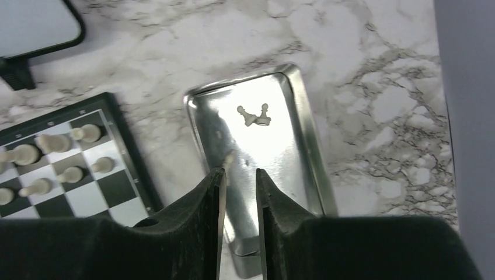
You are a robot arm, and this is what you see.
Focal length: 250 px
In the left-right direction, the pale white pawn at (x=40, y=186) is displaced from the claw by 19.6 cm left.
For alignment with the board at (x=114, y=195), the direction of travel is left.
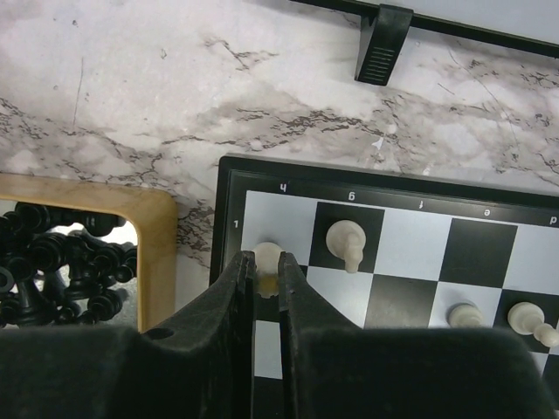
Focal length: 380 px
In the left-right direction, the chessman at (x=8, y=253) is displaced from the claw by 12.7 cm left.
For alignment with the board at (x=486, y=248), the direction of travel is right.
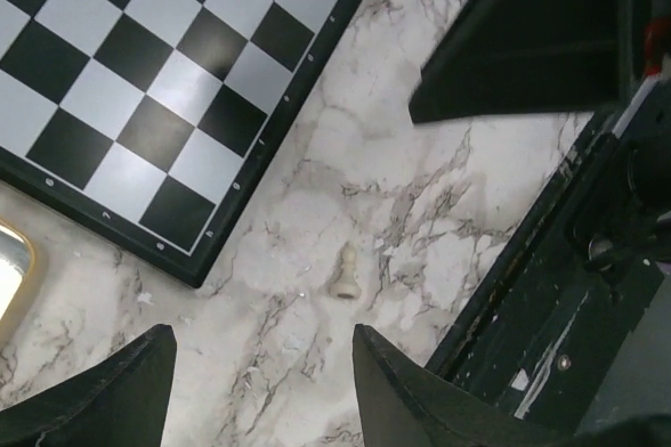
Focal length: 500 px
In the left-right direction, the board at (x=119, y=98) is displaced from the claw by 8.1 cm left.
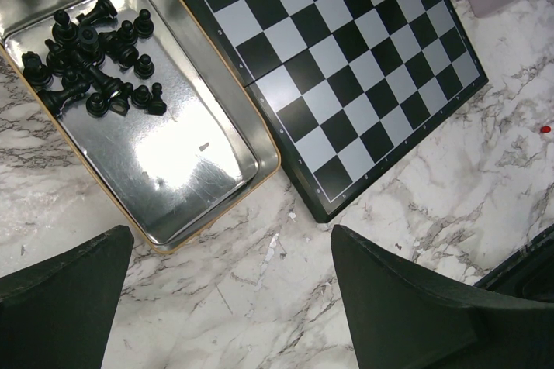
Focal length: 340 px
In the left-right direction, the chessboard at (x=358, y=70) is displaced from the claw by 11.8 cm right.
